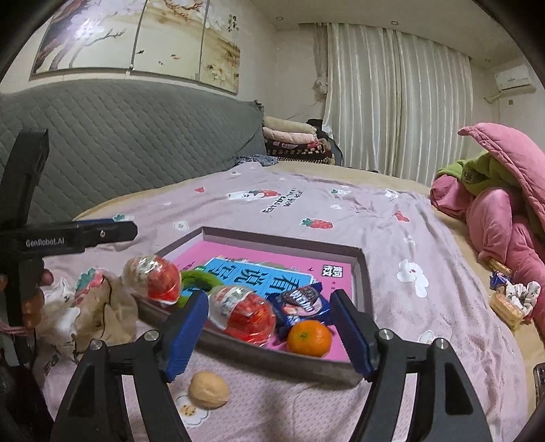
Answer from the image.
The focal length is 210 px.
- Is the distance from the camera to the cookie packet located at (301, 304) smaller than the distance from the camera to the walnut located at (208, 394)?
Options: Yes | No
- No
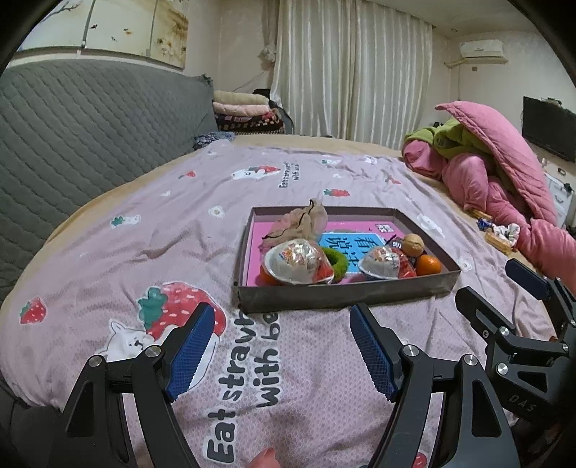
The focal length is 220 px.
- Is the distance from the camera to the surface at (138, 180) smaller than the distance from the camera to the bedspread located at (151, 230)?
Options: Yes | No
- No
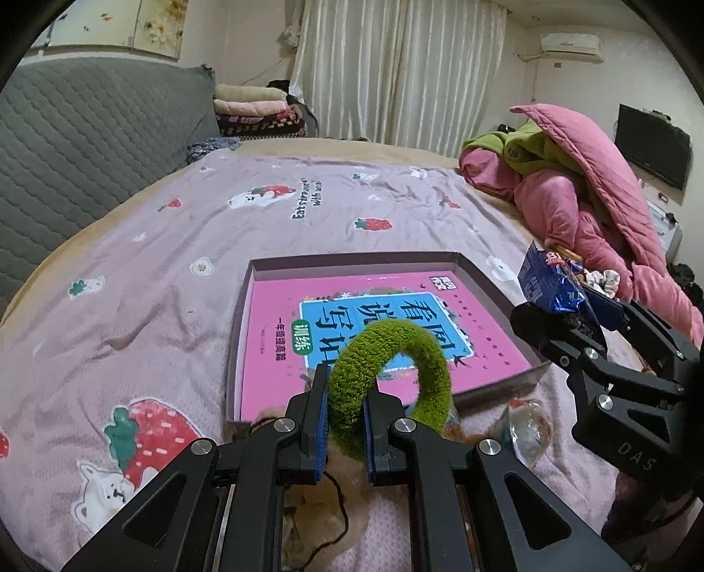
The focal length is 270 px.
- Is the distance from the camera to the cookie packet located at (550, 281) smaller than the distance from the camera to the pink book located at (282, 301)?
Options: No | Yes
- Yes
